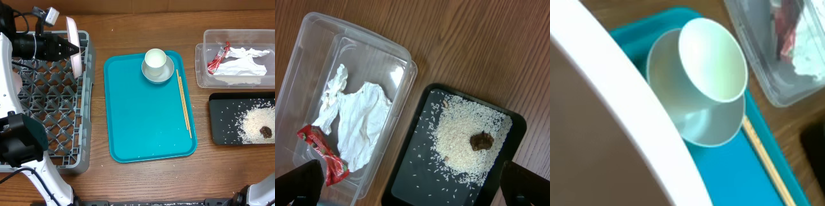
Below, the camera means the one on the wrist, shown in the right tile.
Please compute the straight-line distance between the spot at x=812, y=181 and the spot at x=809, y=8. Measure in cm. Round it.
Somewhere around 23 cm.

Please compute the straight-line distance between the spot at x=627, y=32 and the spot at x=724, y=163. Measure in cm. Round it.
Somewhere around 17 cm.

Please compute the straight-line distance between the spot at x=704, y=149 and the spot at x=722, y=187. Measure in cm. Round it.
Somewhere around 5 cm.

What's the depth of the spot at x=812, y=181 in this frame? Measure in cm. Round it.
Around 55 cm.

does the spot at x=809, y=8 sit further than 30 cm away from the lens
Yep.

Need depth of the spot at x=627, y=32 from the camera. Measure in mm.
I'd estimate 428 mm.

